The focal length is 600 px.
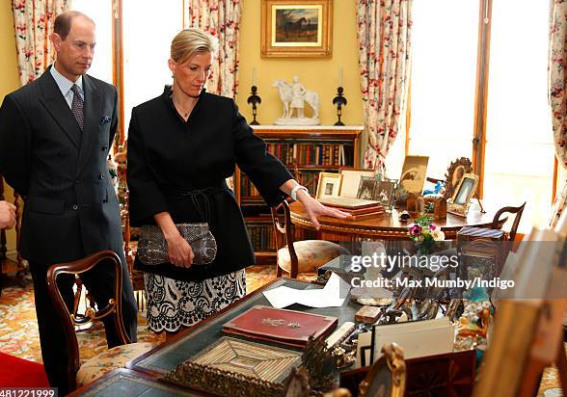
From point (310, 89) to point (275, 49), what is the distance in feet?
1.86

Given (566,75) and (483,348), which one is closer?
(483,348)

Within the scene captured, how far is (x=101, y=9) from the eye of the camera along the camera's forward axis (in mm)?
6377

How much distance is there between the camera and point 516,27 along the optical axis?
6089mm

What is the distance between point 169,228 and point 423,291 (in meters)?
0.96

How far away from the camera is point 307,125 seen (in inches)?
243

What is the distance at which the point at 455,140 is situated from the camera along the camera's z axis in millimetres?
6431

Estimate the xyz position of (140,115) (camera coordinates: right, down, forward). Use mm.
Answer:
(-552, -321, 2301)

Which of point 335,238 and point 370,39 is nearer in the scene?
point 335,238

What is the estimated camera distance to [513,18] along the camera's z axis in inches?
240

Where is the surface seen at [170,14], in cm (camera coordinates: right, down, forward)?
(-123, -200, 649)

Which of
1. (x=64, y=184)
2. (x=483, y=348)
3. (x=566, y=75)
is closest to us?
(x=483, y=348)

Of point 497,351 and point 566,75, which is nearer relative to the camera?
point 497,351

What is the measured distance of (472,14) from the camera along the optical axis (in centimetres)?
623

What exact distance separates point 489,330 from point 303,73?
5.15m

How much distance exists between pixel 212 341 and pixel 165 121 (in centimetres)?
92

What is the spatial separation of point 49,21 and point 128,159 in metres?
4.25

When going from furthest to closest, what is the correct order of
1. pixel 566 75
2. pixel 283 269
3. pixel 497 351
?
pixel 566 75 > pixel 283 269 > pixel 497 351

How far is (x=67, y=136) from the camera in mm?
2815

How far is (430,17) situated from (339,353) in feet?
17.8

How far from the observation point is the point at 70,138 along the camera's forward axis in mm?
2819

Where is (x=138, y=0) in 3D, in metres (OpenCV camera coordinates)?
(-1.57, -2.14, 6.45)

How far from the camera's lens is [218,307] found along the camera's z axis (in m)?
2.40
